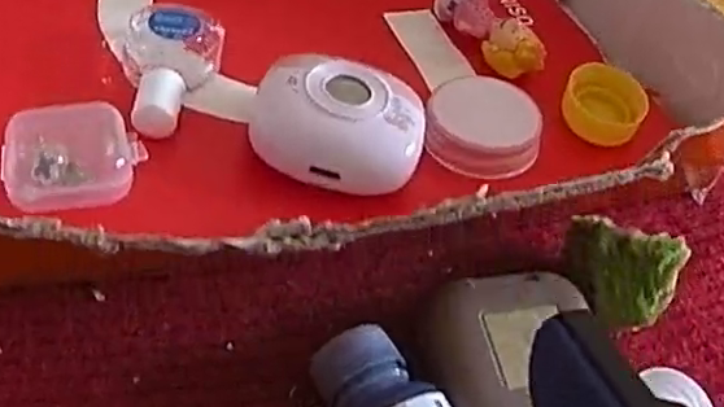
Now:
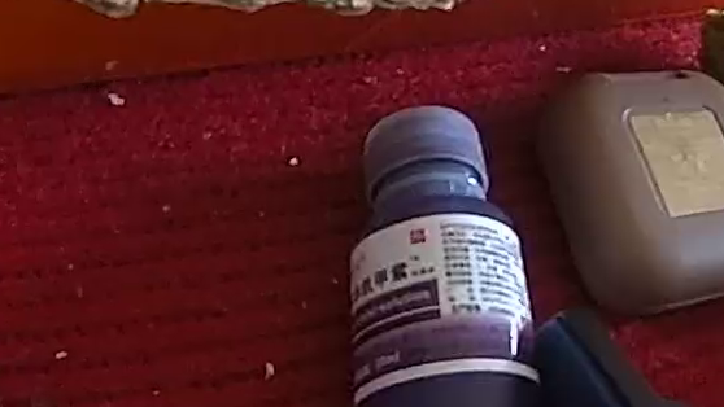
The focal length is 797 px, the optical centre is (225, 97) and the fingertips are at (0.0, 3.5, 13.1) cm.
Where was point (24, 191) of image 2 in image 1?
[31, 363]
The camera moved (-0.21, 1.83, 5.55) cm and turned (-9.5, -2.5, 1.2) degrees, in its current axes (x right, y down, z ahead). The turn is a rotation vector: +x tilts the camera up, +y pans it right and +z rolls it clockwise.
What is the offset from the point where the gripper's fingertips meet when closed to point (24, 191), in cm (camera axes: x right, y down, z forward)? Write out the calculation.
In image 1: (31, 363)
Lens distortion: too large to triangulate
Estimated depth ≈ 14.3 cm
Right of the camera = (x − centre x) × depth / focal length = (24 − 225) × 14.3 / 797 = -3.6 cm
Down from the camera = (y − centre y) × depth / focal length = (191 − 97) × 14.3 / 797 = 1.7 cm
Offset = (right, down, depth) − fingertips = (-3.6, 1.7, 14.3) − (0.0, 3.5, 13.1) = (-3.6, -1.8, 1.2) cm
Between the fingers? no
